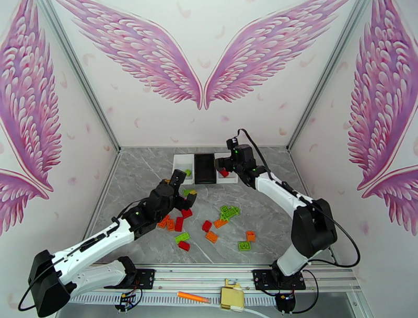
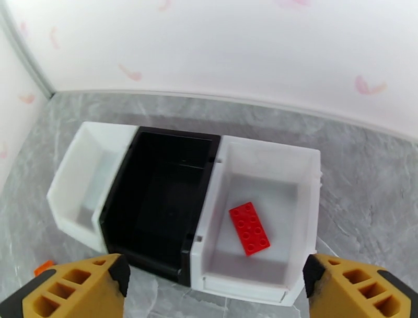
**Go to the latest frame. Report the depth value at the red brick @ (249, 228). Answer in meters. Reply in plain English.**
The distance between the camera and the red brick @ (249, 228) comes out to 0.259 m.

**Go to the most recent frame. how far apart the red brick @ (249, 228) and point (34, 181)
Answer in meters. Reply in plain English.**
Between the red brick @ (249, 228) and point (34, 181), the distance is 0.484 m.

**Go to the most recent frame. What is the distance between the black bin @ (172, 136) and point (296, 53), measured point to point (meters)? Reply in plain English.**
Going straight from the black bin @ (172, 136) to point (296, 53) covers 0.232 m.

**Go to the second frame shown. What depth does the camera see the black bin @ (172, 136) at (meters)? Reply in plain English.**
The black bin @ (172, 136) is at a depth of 0.277 m.

